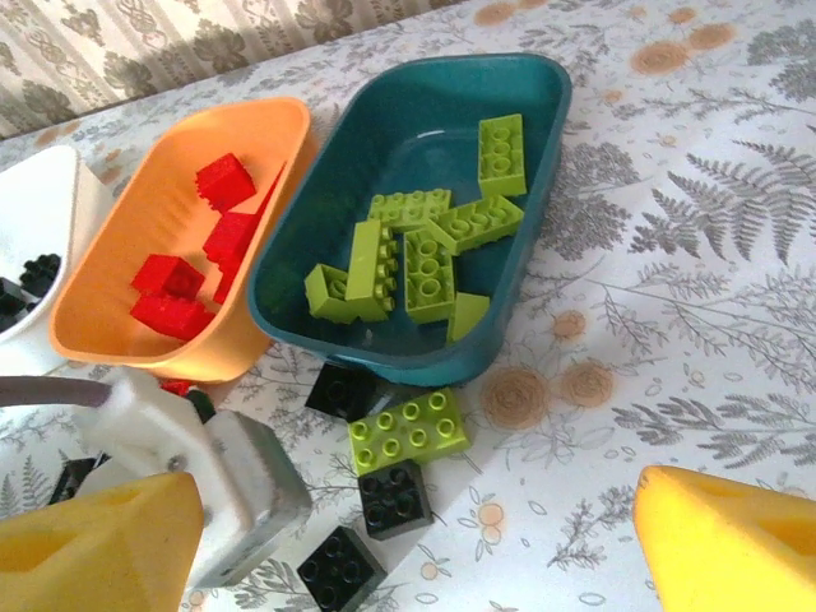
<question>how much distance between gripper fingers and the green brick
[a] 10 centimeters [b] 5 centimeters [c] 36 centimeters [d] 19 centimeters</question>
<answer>d</answer>
